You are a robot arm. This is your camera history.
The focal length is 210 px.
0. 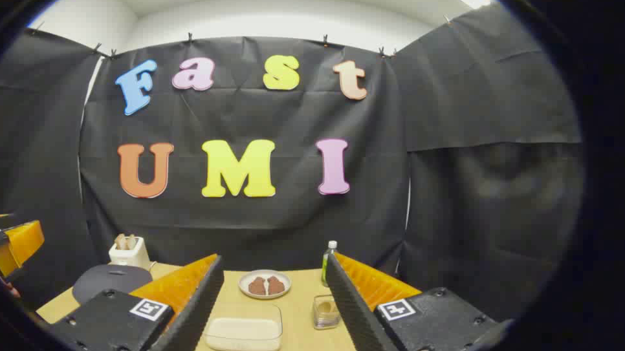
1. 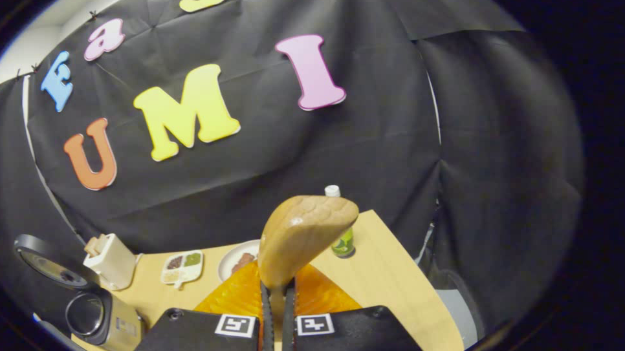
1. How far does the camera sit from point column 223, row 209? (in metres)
About 0.718 m
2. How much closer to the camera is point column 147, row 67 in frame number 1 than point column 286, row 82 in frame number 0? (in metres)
0.578 m
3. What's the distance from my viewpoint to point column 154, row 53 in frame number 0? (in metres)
About 0.730 m
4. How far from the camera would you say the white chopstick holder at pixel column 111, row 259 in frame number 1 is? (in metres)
About 0.376 m
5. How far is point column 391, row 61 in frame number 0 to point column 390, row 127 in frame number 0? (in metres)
About 0.653 m
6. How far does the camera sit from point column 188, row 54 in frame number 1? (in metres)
About 0.528 m
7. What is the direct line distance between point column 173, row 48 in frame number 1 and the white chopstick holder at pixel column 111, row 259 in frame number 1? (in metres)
About 0.893 m
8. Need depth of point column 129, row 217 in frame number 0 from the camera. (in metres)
About 0.682 m
